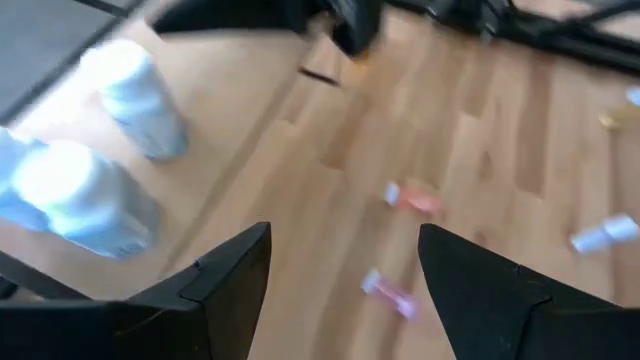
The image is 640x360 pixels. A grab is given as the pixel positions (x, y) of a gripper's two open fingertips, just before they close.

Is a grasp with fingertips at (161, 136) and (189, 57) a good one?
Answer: No

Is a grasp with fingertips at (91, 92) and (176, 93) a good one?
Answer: Yes

